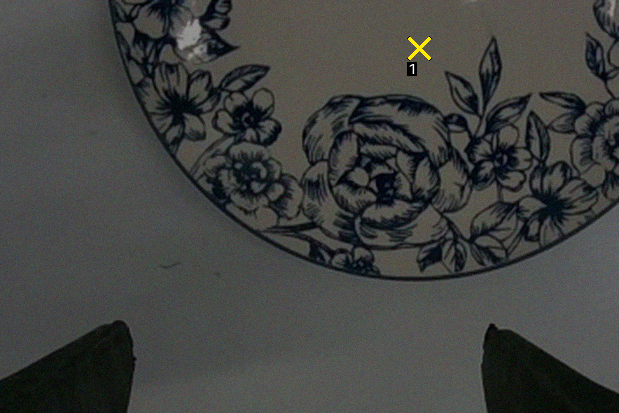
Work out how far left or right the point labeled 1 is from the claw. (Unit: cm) Right 4 cm
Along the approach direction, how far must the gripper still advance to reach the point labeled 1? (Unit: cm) 14 cm
